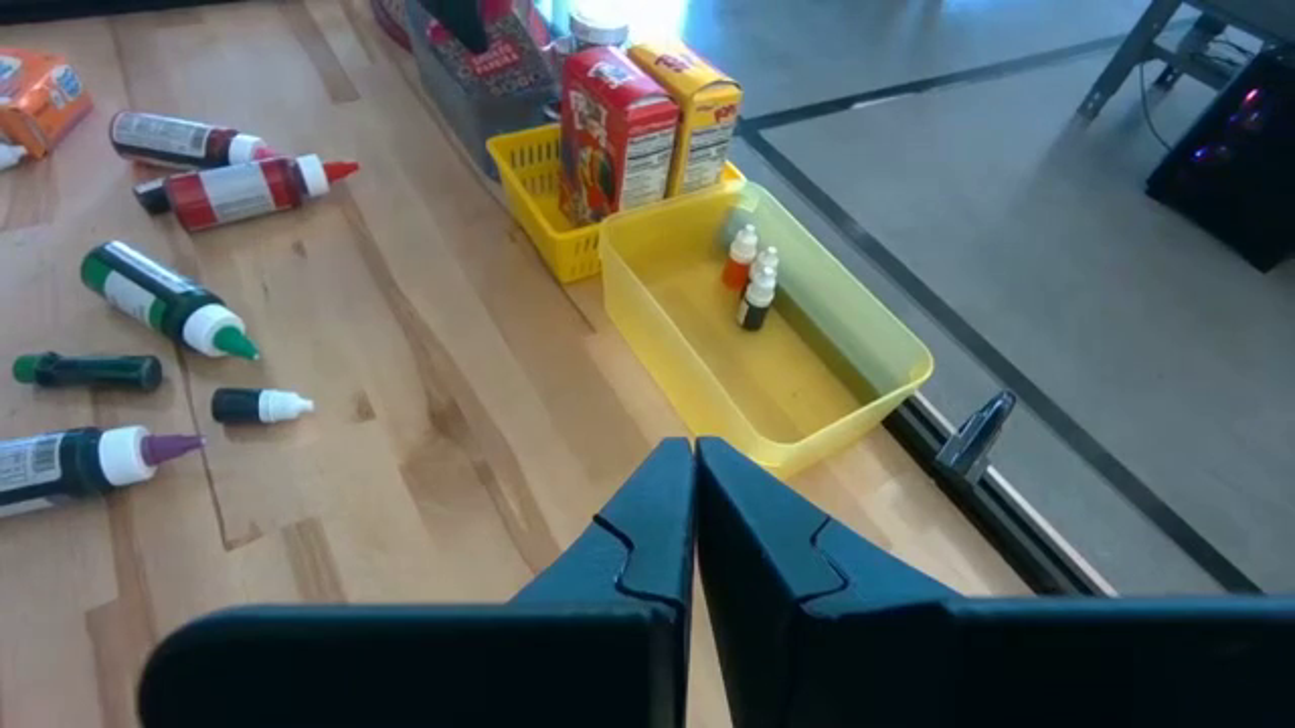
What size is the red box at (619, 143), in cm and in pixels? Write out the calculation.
Actual size ≈ 9.3 cm
Endpoints: (617, 208), (622, 52)
Size in pixels = sqrt((622 - 617)^2 + (208 - 52)^2) = 156 px
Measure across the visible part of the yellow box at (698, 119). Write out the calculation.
Actual size ≈ 9.0 cm
Endpoints: (678, 44), (715, 183)
Size in pixels = sqrt((715 - 678)^2 + (183 - 44)^2) = 144 px
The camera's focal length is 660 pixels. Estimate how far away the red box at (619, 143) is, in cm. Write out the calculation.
Depth = focal length * actual size / size in pixels = 660 * 9.3 / 156 = 39.3 cm
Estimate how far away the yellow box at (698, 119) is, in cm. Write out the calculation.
Depth = focal length * actual size / size in pixels = 660 * 9.0 / 144 = 41.2 cm
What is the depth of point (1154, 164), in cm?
231.9
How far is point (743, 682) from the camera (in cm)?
8.0
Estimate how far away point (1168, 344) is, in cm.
175.2
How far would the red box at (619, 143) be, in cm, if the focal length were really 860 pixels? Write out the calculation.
Depth = focal length * actual size / size in pixels = 860 * 9.3 / 156 = 51.3 cm
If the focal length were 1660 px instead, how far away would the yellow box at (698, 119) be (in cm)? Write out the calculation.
Depth = focal length * actual size / size in pixels = 1660 * 9.0 / 144 = 103.8 cm
